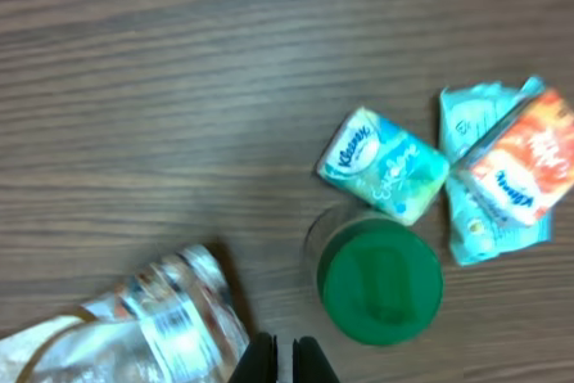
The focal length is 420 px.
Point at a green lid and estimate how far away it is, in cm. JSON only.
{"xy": [380, 269], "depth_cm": 21.9}
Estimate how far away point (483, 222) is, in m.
0.270
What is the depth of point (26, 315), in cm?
29.0
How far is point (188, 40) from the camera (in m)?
0.273
